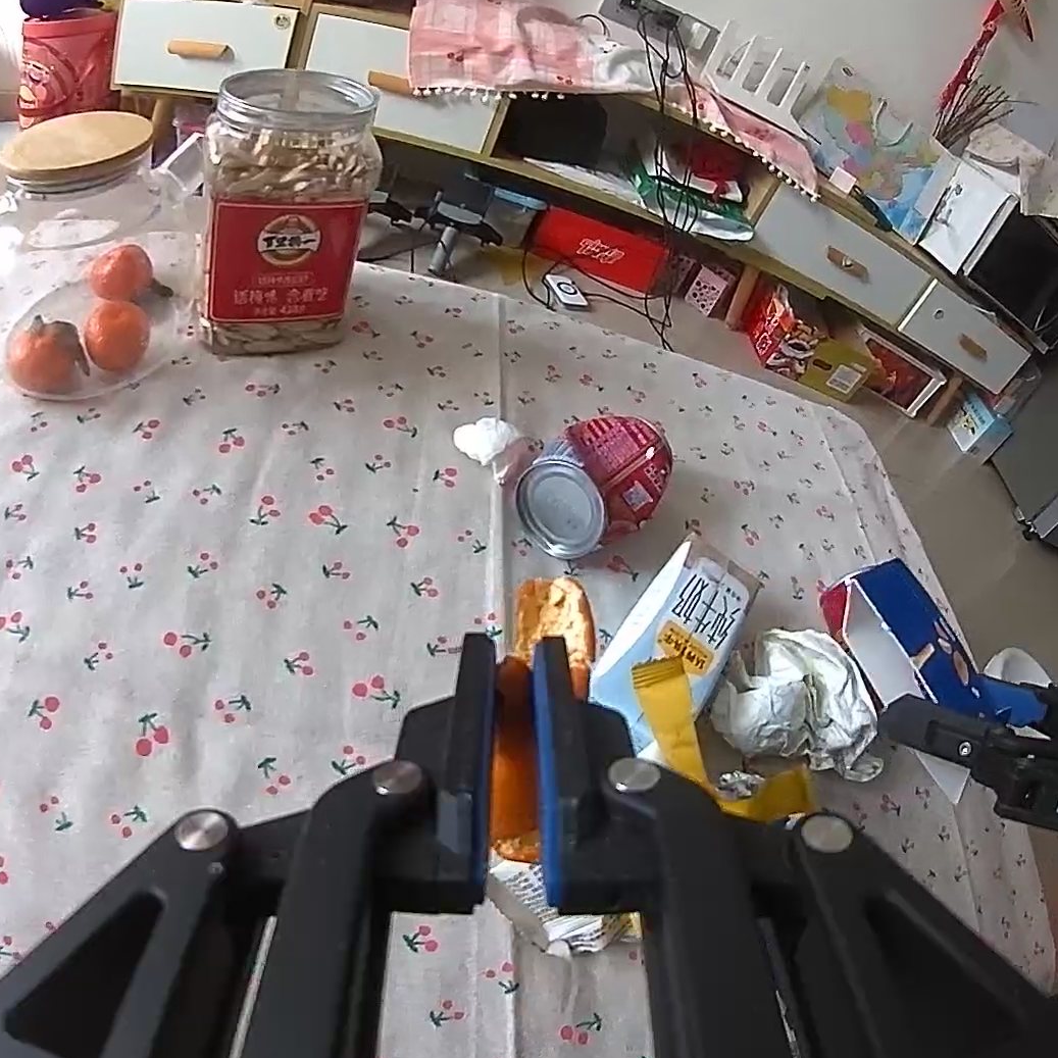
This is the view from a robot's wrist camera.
As far as I can tell, the red can at (598, 480) is 0.322 meters from the camera.
The cherry-print cloth at (42, 632) is at a depth of 0.195 meters.
The width of the red can at (598, 480) is 0.062 meters.
The vector from the red can at (598, 480) to the box at (626, 258) has a length of 1.055 meters.
